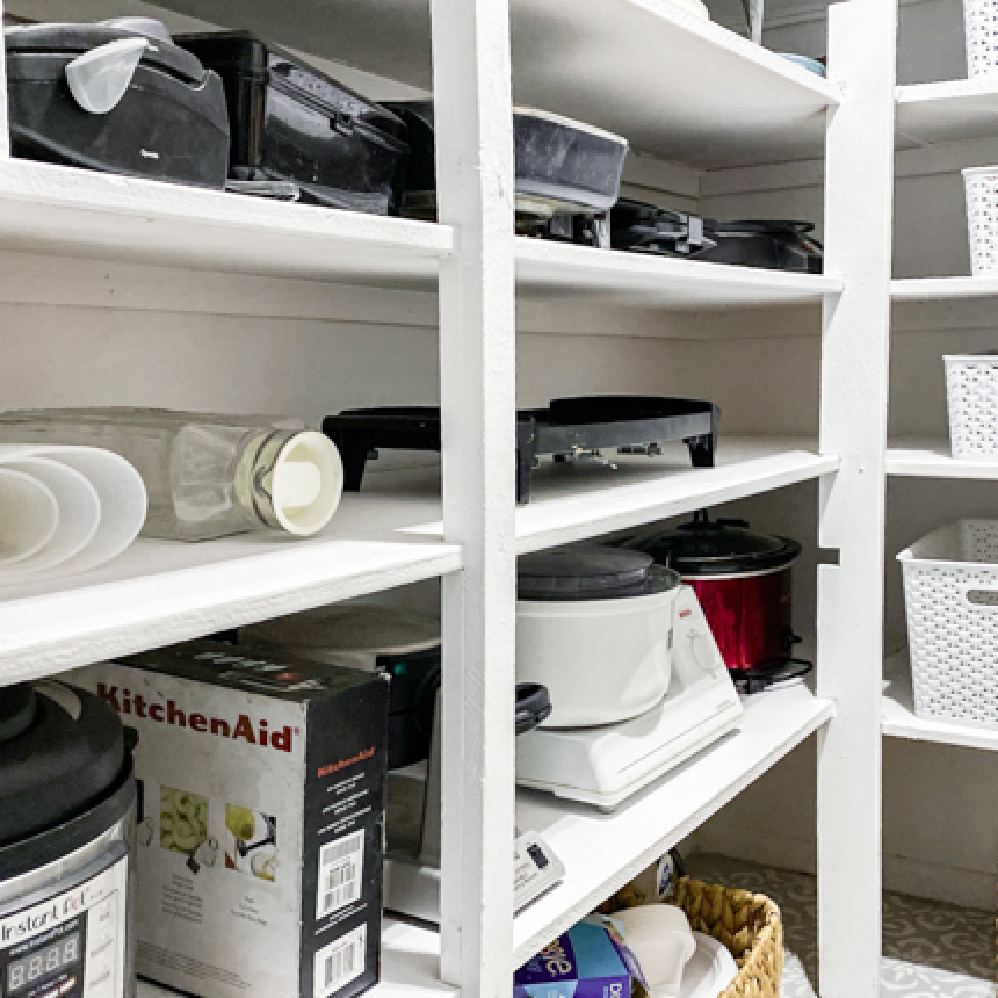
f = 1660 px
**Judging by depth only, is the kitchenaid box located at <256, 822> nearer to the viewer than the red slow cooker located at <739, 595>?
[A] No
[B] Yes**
B

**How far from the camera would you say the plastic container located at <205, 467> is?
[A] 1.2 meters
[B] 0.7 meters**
A

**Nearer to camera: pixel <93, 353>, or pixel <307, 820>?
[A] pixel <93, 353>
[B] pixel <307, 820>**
B

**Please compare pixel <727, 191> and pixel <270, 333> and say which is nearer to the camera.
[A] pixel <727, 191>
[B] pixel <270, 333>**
B

